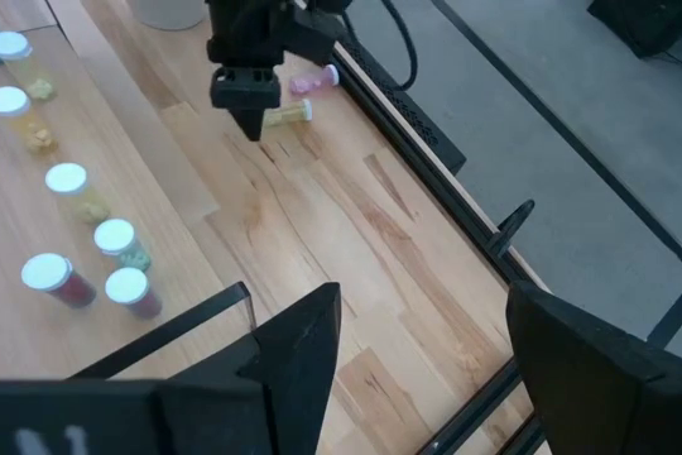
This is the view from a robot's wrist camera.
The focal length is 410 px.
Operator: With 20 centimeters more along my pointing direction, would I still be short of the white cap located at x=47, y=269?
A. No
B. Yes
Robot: A. No
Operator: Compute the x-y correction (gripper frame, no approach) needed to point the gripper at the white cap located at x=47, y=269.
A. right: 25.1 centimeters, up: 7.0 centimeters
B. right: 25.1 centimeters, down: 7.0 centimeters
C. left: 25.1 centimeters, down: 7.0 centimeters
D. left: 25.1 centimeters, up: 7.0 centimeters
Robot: C. left: 25.1 centimeters, down: 7.0 centimeters
